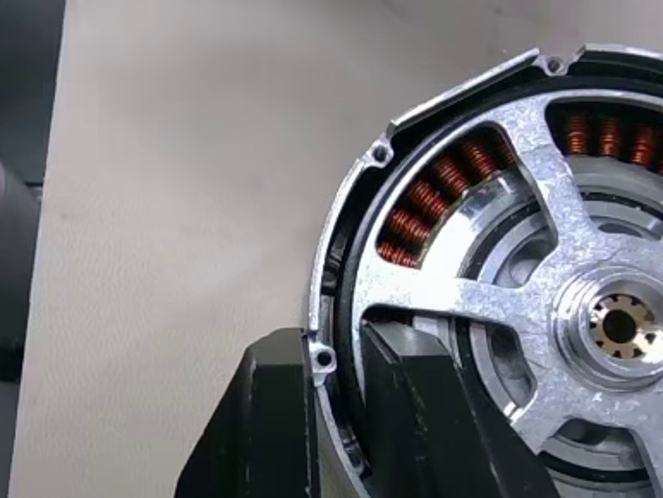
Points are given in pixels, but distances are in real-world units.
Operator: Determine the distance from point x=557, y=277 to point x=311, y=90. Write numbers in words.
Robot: six centimetres
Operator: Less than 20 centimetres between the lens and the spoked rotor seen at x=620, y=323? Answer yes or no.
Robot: yes
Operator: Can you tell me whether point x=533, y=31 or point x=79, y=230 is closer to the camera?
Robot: point x=79, y=230
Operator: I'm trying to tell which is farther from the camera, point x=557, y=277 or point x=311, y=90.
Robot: point x=311, y=90
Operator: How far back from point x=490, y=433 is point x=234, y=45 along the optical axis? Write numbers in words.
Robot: seven centimetres
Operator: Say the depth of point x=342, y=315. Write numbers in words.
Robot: ten centimetres
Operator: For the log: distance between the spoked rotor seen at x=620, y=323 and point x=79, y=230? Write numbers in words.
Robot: nine centimetres
